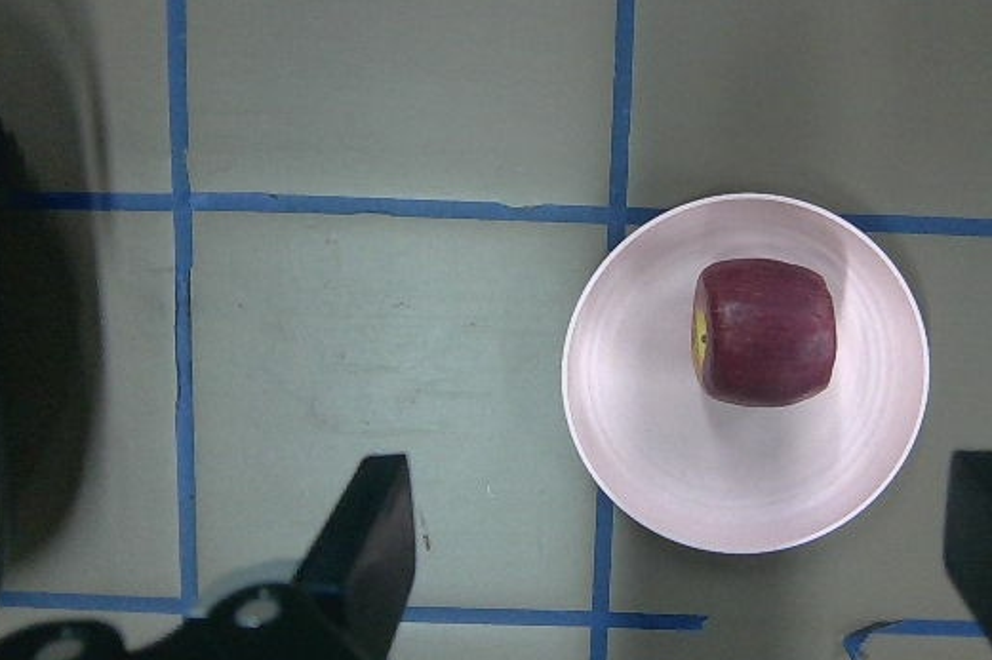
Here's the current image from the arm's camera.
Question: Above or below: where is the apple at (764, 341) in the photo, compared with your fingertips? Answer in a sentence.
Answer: The apple at (764, 341) appears above the fingertips in the photo.

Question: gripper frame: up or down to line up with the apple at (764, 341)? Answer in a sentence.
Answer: For pointing at the apple at (764, 341), the required vertical shift in the end effector's frame is down.

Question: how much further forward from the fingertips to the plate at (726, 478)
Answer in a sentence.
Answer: Along where the gripper points, the separation between its tips and the plate at (726, 478) is 31.8 cm.

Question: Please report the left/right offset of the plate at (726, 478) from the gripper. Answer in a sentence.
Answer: To line the gripper up with the plate at (726, 478), it needs to move 4.5 cm to the right.

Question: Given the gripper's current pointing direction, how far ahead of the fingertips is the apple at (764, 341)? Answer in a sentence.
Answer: Counting only the direction the gripper points, the apple at (764, 341) is ahead of the jaw tips by 25.1 cm.

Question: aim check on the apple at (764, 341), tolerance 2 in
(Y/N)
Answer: N.

